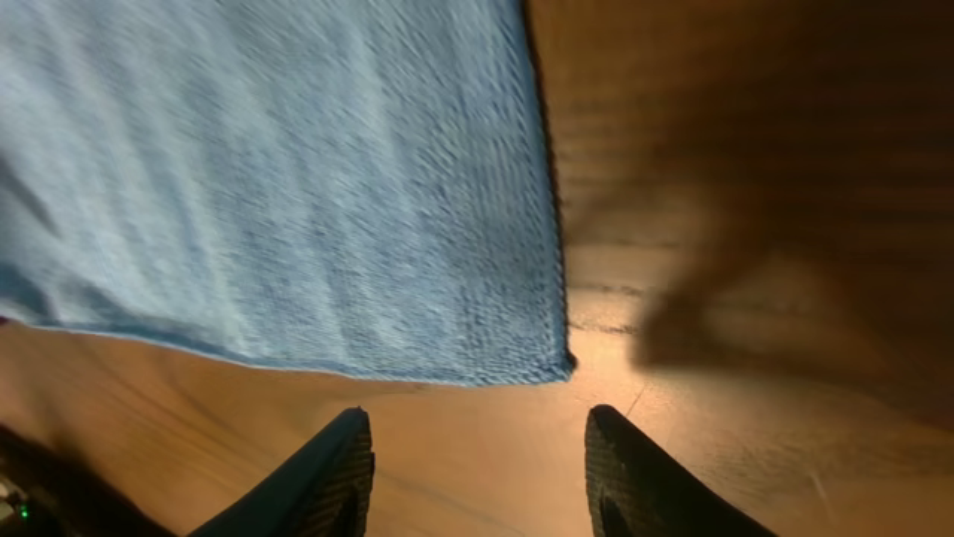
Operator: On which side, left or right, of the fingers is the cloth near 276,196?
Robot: left
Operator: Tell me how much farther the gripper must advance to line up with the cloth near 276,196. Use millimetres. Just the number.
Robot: 61
